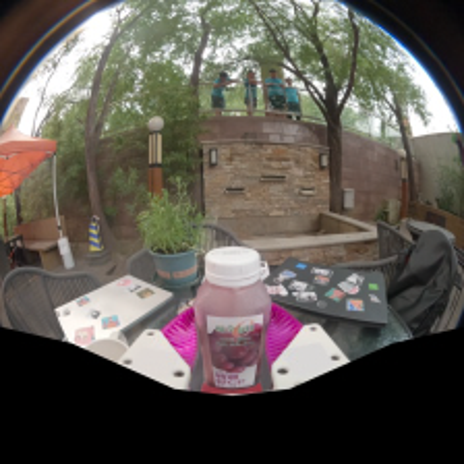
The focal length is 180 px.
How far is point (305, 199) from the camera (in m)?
3.32
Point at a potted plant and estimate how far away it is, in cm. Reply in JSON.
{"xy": [170, 228], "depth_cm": 44.9}
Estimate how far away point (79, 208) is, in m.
2.53
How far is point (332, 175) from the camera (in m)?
3.25
